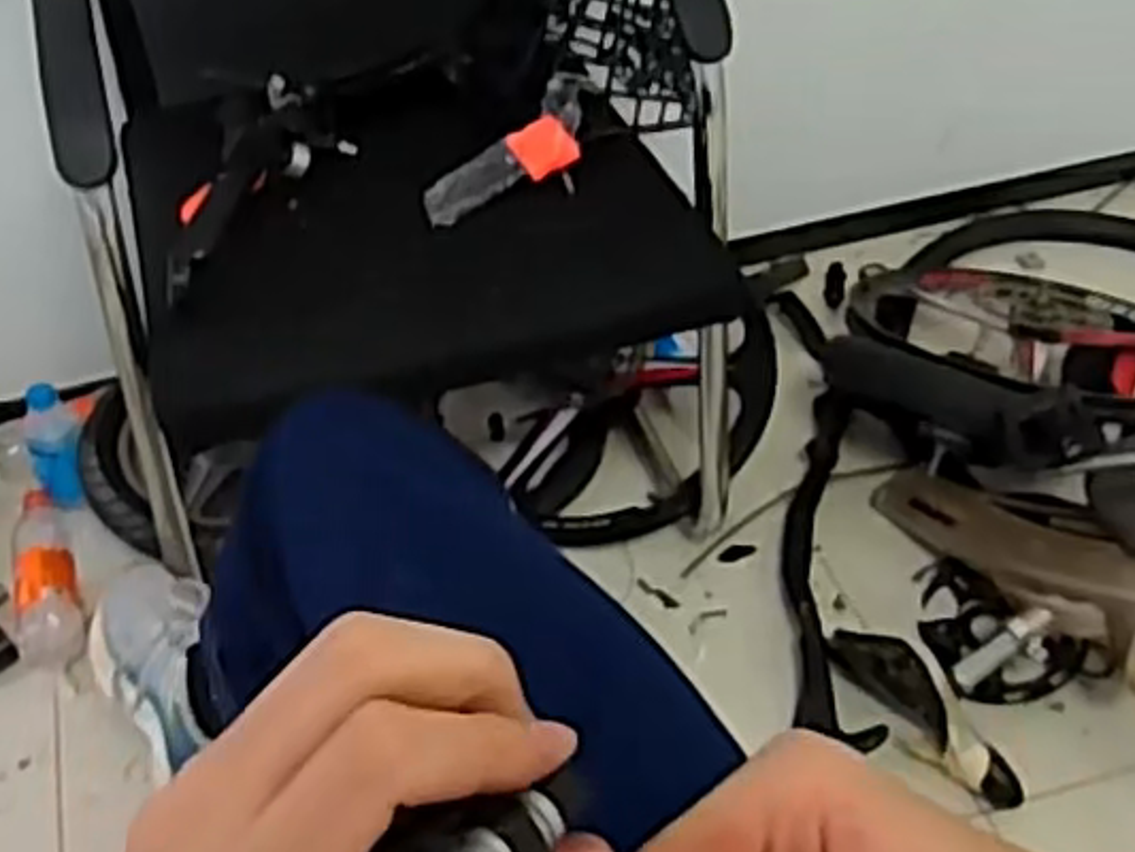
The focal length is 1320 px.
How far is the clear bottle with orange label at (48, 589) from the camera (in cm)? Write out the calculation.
Edge pixels: (39, 487), (53, 667)
Real size ≈ 19.0 cm
Size in the image = √((53 − 39)² + (667 − 487)²) = 181 px
Depth = focal length × real size ÷ size in the image = 1320 × 19.0 ÷ 181 = 138.6 cm
